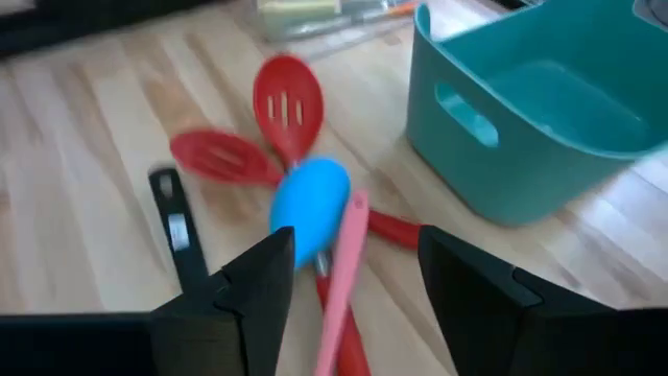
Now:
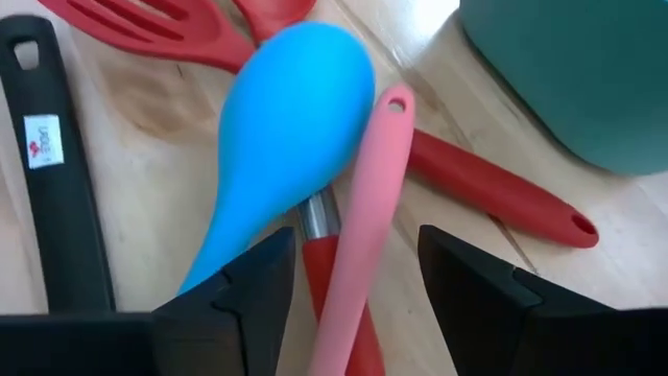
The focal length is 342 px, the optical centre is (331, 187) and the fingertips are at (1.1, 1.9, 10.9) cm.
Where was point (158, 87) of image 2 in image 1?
[232, 198]
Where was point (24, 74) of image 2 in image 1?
[166, 199]
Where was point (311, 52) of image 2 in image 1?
[314, 179]
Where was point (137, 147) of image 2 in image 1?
[223, 233]
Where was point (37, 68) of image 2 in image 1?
[172, 195]
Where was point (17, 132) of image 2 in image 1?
[165, 229]
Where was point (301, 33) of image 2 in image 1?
[308, 168]
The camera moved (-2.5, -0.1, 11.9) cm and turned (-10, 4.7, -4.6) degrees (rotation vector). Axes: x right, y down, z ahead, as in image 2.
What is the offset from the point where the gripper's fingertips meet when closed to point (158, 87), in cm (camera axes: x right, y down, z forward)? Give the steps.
Same point in image 1: (232, 198)
Lens distortion: small
Corrected for the turn = (232, 198) rotated by (10, -4.7, 4.6) degrees = (201, 128)
Parallax in x = 201 - 158 = 43 px
Pixels from centre = 201 - 331 = -130 px
Depth = (focal length * move right - pixels from centre * move ahead) / parallax = (342 * (-2.5) - (-130) * 11.9) / 43 = (-855 - (-1547)) / 43 = 692 / 43 = 16.1 cm
Right of the camera = (x - centre x) * depth / focal length = (158 - 331) * 16.1 / 342 = -8.1 cm
Down from the camera = (y - centre y) * depth / focal length = (87 - 187) * 16.1 / 342 = -4.7 cm
From the fingertips = (right, down, depth) - fingertips = (-8.1, -4.7, 16.1) - (1.1, 1.9, 10.9) = (-9.2, -6.6, 5.2) cm
Between the fingers? no
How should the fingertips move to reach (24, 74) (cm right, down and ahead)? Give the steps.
Same point in image 1: (166, 199)
Lens distortion: small
Corrected for the turn = (166, 199) rotated by (10, -4.7, 4.6) degrees = (129, 123)
Parallax in x = 129 - 24 = 105 px
Pixels from centre = 129 - 331 = -202 px
Depth = (focal length * move right - pixels from centre * move ahead) / parallax = (342 * (-2.5) - (-202) * 11.9) / 105 = (-855 - (-2403.8)) / 105 = 1548.8 / 105 = 14.8 cm
Right of the camera ~ -13.5 cm
Down from the camera ~ -4.9 cm
From the fingertips = (right, down, depth) - fingertips = (-13.5, -4.9, 14.8) - (1.1, 1.9, 10.9) = (-14.6, -6.8, 3.9) cm
Between the fingers? no
